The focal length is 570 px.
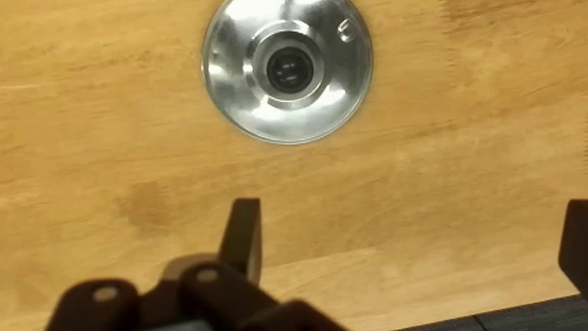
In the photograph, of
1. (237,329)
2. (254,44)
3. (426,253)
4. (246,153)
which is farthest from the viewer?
(426,253)

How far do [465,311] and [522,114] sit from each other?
14.1 cm

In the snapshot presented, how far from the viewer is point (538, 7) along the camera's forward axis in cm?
30.9

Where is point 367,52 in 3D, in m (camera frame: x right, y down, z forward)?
(0.041, -0.062, 0.308)

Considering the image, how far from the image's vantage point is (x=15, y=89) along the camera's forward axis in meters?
0.321

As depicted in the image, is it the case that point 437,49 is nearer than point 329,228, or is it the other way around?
point 437,49

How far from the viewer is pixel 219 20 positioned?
0.300 m

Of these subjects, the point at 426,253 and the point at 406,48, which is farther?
the point at 426,253

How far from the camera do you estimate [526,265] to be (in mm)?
372

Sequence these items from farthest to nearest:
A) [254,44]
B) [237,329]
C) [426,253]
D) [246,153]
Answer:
1. [426,253]
2. [246,153]
3. [254,44]
4. [237,329]

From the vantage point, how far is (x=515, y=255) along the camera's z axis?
369 mm

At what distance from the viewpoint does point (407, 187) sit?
349mm

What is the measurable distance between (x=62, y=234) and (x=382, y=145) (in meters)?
0.205

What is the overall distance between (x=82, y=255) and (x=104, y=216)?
0.033 meters

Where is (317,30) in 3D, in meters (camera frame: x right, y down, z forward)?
(0.012, -0.072, 0.298)

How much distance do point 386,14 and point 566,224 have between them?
182mm

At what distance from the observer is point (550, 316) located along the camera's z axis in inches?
49.12

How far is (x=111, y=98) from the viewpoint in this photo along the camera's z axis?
0.324 metres

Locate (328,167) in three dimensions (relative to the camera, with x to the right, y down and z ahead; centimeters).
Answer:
(2.1, 0.1, 34.3)

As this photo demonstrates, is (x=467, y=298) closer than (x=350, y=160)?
No

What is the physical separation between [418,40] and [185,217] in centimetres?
17.6

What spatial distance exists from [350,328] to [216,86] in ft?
0.626

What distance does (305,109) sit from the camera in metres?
0.315
